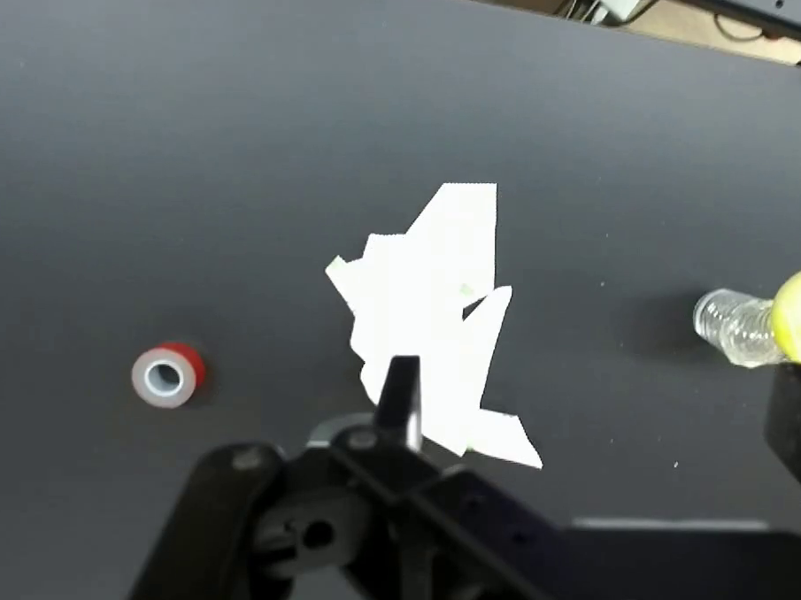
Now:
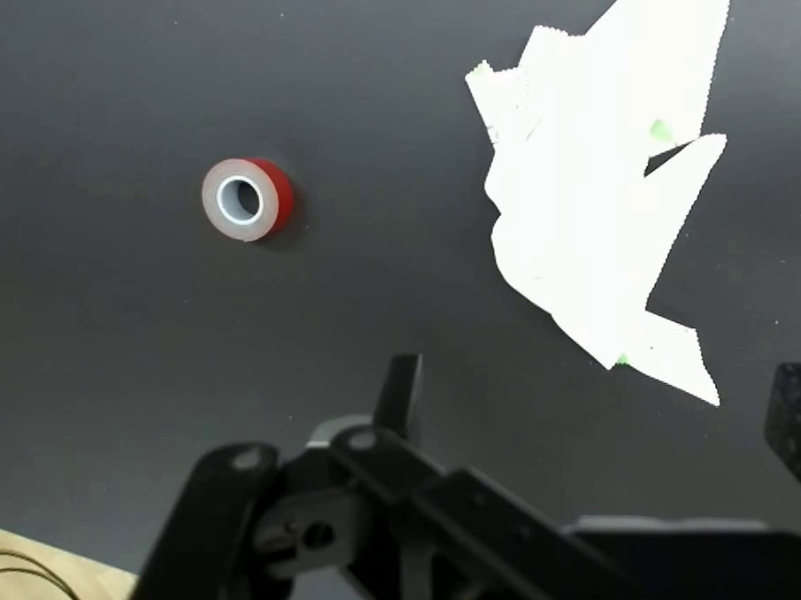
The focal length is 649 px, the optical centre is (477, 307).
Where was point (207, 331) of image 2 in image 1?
[143, 482]
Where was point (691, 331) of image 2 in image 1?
[515, 417]
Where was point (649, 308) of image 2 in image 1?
[482, 406]
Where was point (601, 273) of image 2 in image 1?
[444, 389]
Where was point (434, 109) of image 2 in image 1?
[306, 293]
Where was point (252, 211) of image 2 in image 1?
[175, 384]
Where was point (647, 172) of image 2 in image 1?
[464, 317]
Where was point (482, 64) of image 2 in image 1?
[337, 258]
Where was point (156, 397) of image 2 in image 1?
[101, 544]
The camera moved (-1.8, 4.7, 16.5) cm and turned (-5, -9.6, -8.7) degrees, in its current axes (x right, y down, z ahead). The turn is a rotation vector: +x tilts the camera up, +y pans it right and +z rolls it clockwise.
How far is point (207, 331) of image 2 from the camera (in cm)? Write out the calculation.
Same point in image 1: (143, 482)
Lens distortion: small
Without the rotation = (143, 482) rotated by (5, 9.6, 8.7) degrees = (258, 373)
Disparity in x = 258 - 207 = 51 px
Pixels from centre = 258 - 477 = -219 px
Depth = (focal length * move right - pixels from centre * move ahead) / disparity = (649 * (-1.8) - (-219) * 16.5) / 51 = (-1168.2 - (-3613.5)) / 51 = 2445.3 / 51 = 47.9 cm
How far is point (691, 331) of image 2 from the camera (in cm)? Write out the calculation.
Same point in image 1: (515, 417)
Lens distortion: small
Without the rotation = (515, 417) rotated by (5, 9.6, 8.7) degrees = (612, 374)
Disparity in x = 612 - 691 = -79 px
Pixels from centre = 612 - 477 = 135 px
Depth = (focal length * move right - pixels from centre * move ahead) / disparity = (649 * (-1.8) - 135 * 16.5) / (-79) = (-1168.2 - 2227.5) / (-79) = -3395.7 / (-79) = 43.0 cm
